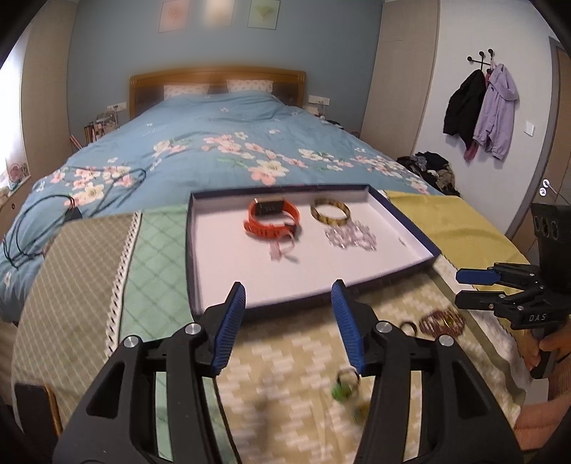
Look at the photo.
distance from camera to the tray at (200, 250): 0.235m
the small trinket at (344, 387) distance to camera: 0.130m
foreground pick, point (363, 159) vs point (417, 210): Point (417, 210)
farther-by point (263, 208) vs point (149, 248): 0.069m
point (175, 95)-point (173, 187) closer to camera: Point (173, 187)
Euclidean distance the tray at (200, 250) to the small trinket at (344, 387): 0.200m
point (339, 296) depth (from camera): 0.104m
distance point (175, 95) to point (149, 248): 1.951m
